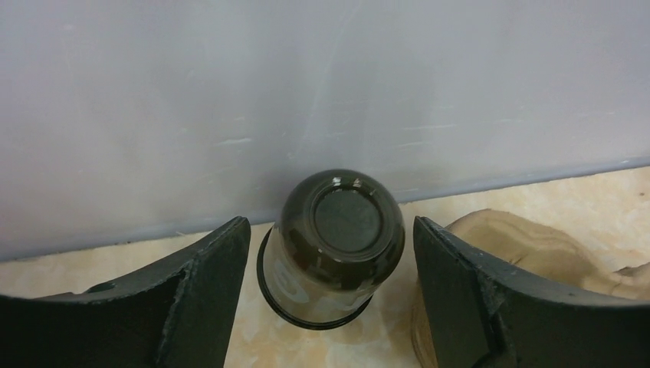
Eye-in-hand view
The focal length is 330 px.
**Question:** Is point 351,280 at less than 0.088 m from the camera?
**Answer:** Nope

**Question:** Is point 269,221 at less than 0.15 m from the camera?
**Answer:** Nope

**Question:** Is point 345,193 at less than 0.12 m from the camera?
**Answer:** Nope

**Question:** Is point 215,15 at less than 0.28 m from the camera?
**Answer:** Yep

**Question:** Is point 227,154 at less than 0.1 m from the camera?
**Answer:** Nope

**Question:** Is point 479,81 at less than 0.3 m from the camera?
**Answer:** Yep

